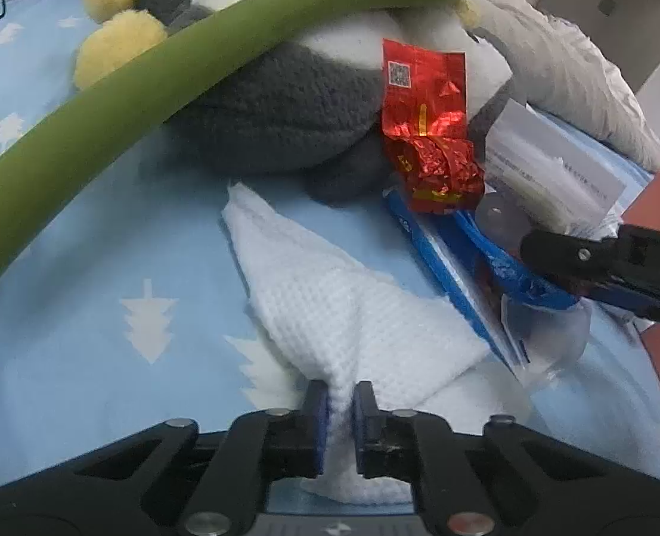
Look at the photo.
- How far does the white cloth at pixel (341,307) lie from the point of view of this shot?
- 16 cm
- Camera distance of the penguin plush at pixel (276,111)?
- 19 cm
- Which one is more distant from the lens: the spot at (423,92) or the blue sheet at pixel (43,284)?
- the spot at (423,92)
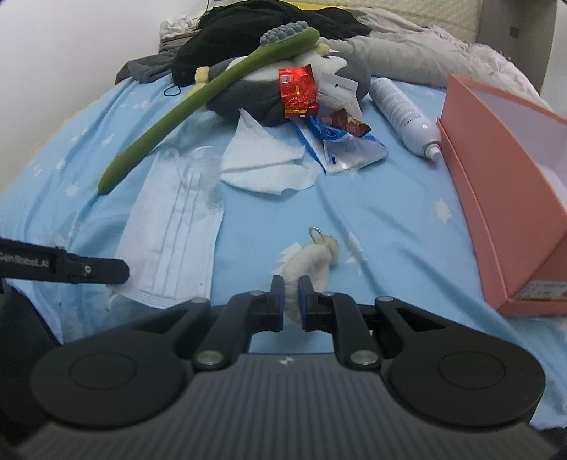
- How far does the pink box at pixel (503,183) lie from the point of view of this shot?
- 18 cm
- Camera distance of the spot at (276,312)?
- 10 cm
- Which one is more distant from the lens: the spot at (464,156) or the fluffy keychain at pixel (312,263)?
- the spot at (464,156)
